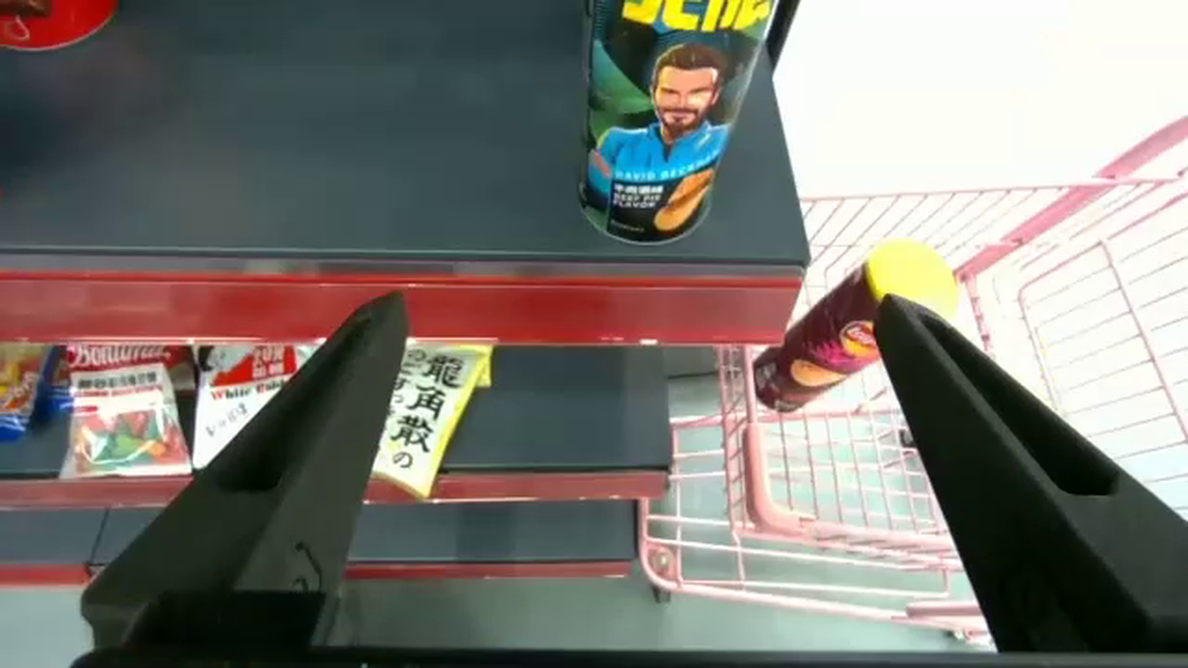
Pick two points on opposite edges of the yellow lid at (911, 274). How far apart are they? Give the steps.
True size ≈ 6.1 cm
Opposite edges: (865, 264), (954, 284)
Apparent size = √((954 - 865)² + (284 - 264)²) = 91 px
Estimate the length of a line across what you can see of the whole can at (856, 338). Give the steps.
True size ≈ 6.0 cm
Opposite edges: (830, 294), (871, 362)
Apparent size = √((871 - 830)² + (362 - 294)²) = 79 px
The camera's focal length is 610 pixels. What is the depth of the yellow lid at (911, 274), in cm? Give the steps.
Distance from the camera = focal length × true size / apparent size = 610 × 6.1 / 91 = 40.9 cm
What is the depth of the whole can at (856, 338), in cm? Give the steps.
Distance from the camera = focal length × true size / apparent size = 610 × 6.0 / 79 = 46.3 cm
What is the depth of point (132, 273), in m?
0.274
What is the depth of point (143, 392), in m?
0.630
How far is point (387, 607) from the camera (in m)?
1.039
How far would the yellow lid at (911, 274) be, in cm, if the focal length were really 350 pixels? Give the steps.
Distance from the camera = focal length × true size / apparent size = 350 × 6.1 / 91 = 23.5 cm
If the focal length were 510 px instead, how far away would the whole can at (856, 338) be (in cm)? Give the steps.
Distance from the camera = focal length × true size / apparent size = 510 × 6.0 / 79 = 38.7 cm
